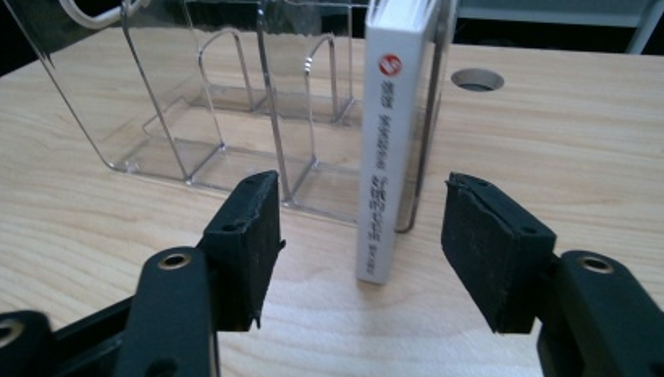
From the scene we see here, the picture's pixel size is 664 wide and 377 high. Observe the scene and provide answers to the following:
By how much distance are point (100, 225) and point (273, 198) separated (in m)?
0.195

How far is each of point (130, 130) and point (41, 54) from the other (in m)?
0.082

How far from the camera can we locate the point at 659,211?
0.687 feet

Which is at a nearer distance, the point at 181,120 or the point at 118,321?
the point at 118,321

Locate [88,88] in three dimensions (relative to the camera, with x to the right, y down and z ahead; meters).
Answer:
(-0.172, -0.070, 0.246)

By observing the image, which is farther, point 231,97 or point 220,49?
point 220,49

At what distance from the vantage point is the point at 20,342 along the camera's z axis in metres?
0.052

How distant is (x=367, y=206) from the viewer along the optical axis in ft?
0.495

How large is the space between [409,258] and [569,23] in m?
1.718

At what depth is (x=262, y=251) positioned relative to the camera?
0.281 feet

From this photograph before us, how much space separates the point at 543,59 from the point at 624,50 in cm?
159.5

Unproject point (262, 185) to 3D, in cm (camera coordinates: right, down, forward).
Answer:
(-1.9, -0.1, 9.6)

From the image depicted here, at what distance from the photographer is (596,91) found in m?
0.312

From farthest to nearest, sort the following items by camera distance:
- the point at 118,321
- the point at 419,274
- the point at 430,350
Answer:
1. the point at 419,274
2. the point at 430,350
3. the point at 118,321

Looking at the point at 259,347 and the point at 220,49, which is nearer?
the point at 259,347

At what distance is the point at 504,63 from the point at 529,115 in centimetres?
10.0

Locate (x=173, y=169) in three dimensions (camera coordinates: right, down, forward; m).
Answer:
(-0.122, -0.015, 0.270)

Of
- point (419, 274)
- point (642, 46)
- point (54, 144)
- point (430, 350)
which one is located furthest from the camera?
point (642, 46)

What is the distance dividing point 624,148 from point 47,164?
451 millimetres

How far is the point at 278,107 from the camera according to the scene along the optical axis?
0.599 feet

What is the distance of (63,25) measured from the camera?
0.223 m

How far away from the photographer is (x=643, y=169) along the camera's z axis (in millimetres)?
236

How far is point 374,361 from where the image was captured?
0.522ft
